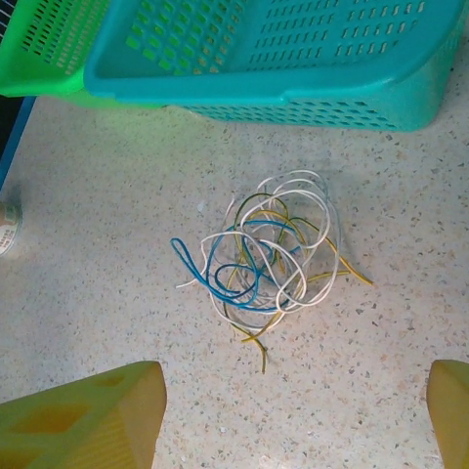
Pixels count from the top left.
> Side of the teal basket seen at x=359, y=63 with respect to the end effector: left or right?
Looks like right.
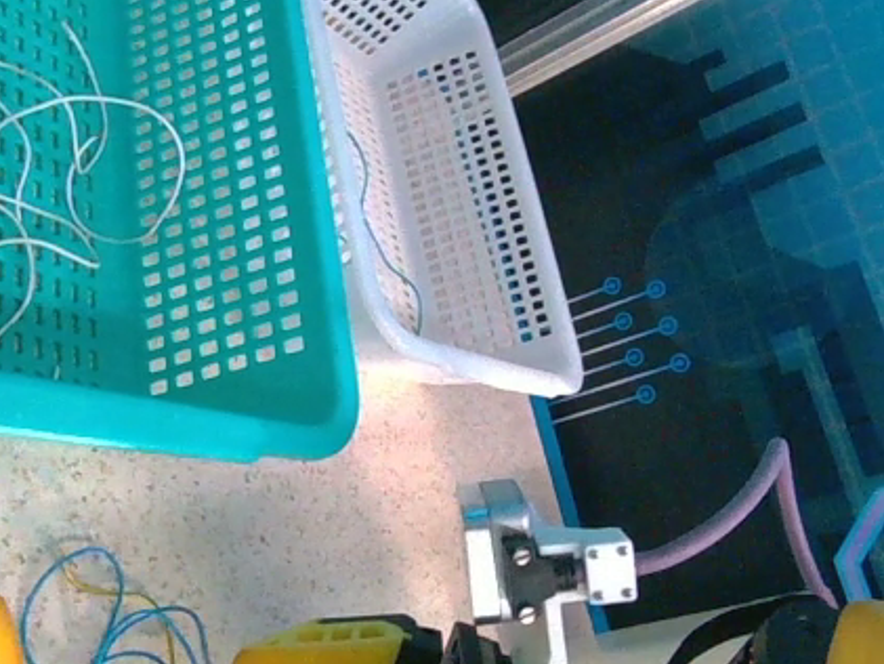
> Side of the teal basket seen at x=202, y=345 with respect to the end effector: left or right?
Looks like left.
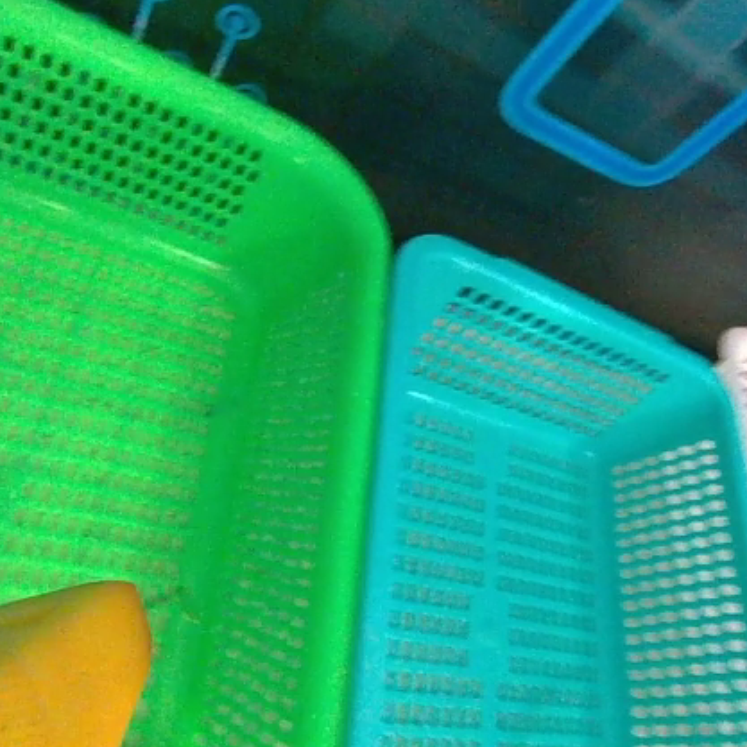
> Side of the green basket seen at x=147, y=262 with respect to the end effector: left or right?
Looks like left.
